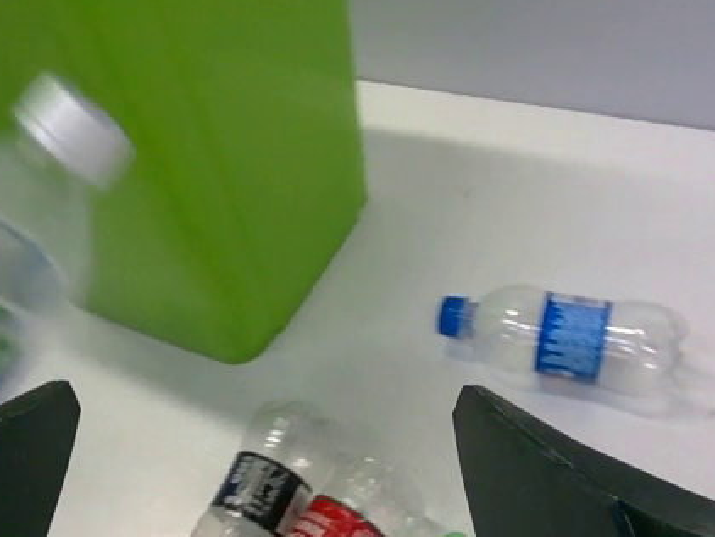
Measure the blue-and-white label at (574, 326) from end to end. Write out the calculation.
Real size ~ 5.3 cm
Edges: (566, 376), (579, 297)
Size in pixels = sqrt((579 - 566)**2 + (376 - 297)**2) = 80 px
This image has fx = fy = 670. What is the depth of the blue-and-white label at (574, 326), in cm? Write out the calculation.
Depth = focal length * real size / size in pixels = 670 * 5.3 / 80 = 44.4 cm
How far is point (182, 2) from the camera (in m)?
0.343
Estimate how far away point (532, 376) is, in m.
0.480
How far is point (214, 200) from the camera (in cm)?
42.7
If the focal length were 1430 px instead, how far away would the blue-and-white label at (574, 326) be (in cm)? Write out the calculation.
Depth = focal length * real size / size in pixels = 1430 * 5.3 / 80 = 94.7 cm
